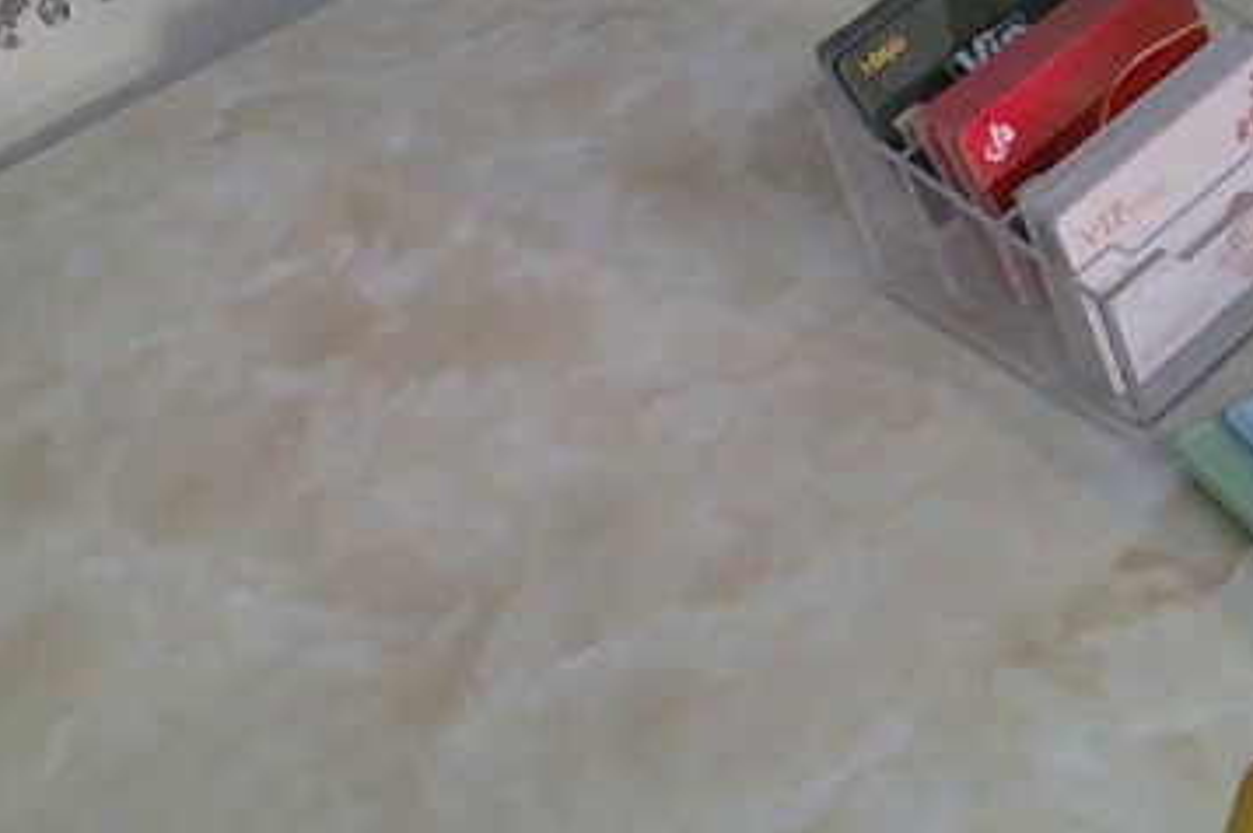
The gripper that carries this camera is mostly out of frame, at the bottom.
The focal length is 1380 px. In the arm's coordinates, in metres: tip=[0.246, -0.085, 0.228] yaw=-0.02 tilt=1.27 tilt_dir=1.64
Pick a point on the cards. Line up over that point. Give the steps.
Cards: at (1069, 89)
Spot straight below the gripper: below the picture
Error right in the picture ≈ 0.103 m
Error up in the picture ≈ 0.257 m
Picture right, in the arm's axes = (cos(yaw), sin(yaw)) = (cos(-0.02), sin(-0.02)) = (1.000, -0.020)
Picture up, in the arm's axes = (-sin(yaw), cos(yaw)) = (0.020, 1.000)
Move = error right * picture right + error up * picture up = 0.103 * (1.000, -0.020) + 0.257 * (0.020, 1.000) = (0.108, 0.255) m
New position = tip + move = (0.246, -0.085) + (0.108, 0.255) = (0.354, 0.170) m
Distance to move = sqrt(0.108^2 + 0.255^2) = 0.277 m
Lined up already (within 0.02 m)? 0.277 >= 0.02, so no
